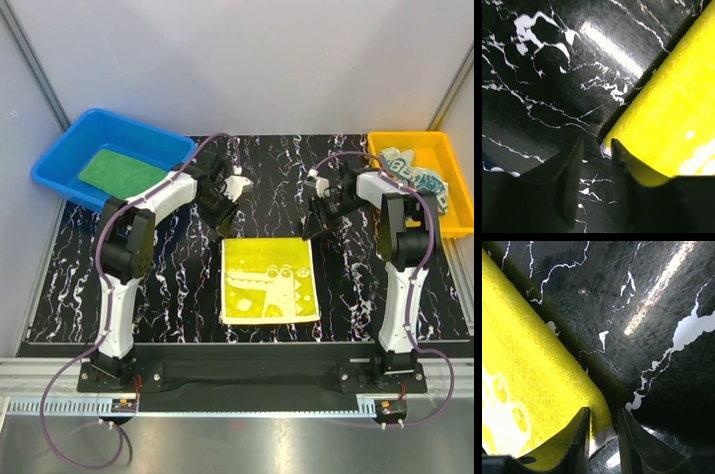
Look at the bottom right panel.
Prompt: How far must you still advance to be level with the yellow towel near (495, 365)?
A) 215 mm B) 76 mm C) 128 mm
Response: B) 76 mm

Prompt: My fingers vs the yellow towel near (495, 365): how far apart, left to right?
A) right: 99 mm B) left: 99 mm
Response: B) left: 99 mm

